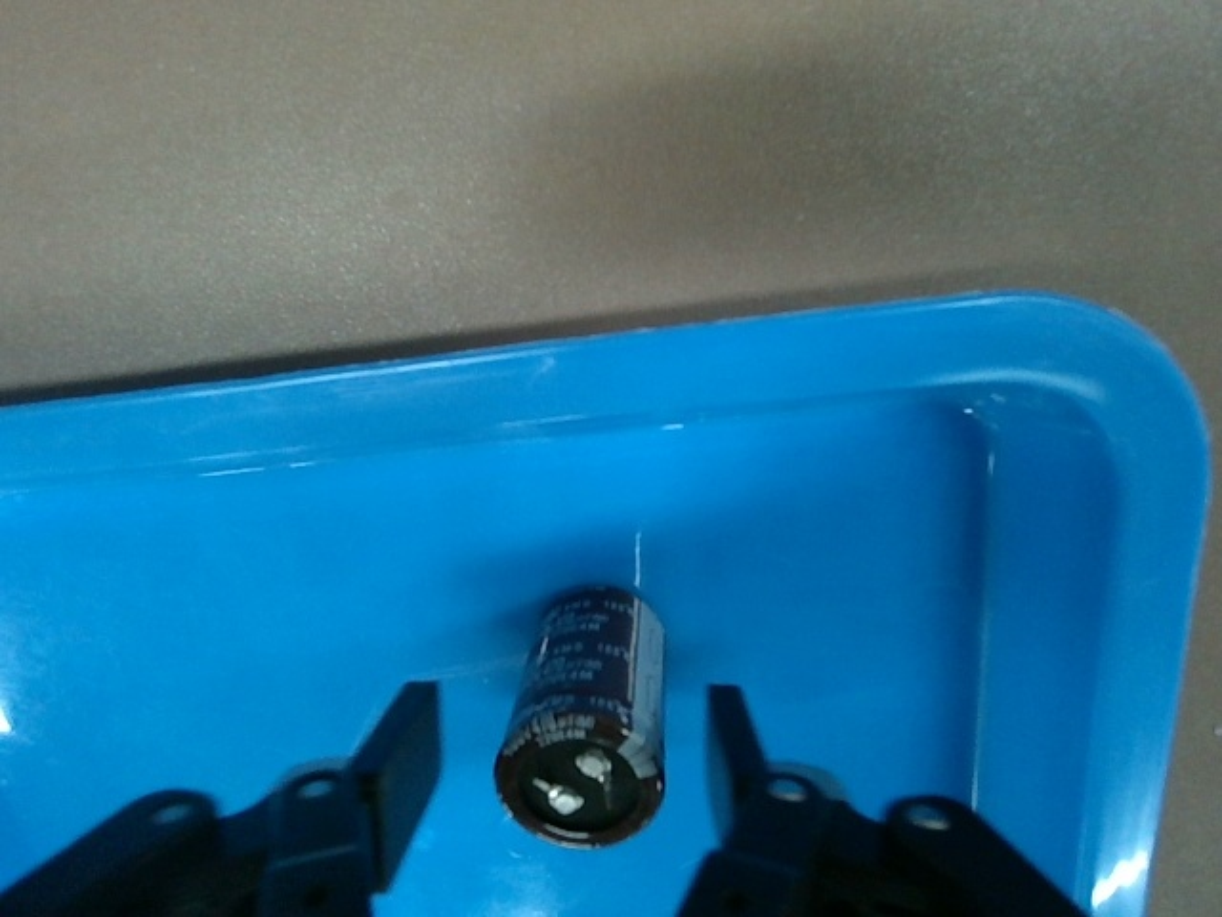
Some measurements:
- Do you know how wide the capacitor is?
[A] 0.6 centimetres [B] 1.2 centimetres [C] 2.7 centimetres
- C
- Please determine how far apart the capacitor at x=579, y=774 and the blue tray at x=909, y=524 are.
[A] 13.6 centimetres [B] 8.7 centimetres [C] 21.2 centimetres
- B
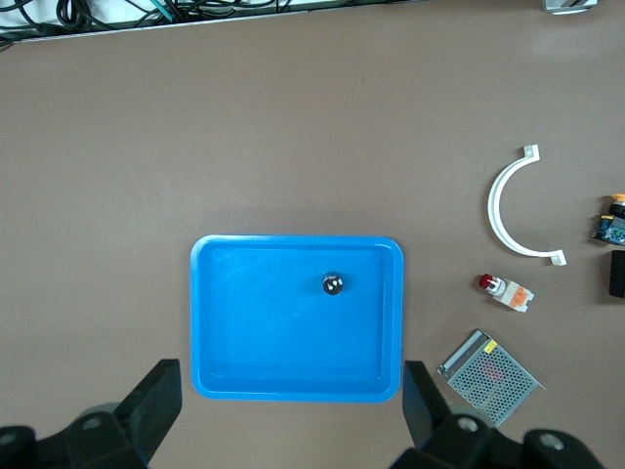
- Do you know how wide the blue tray is?
[A] 51.5 centimetres [B] 33.1 centimetres [C] 21.2 centimetres [D] 80.2 centimetres
- B
- Please determine how far apart the blue tray at x=274, y=339 and the curved white clip at x=532, y=156 are.
[A] 50.7 centimetres [B] 87.1 centimetres
- A
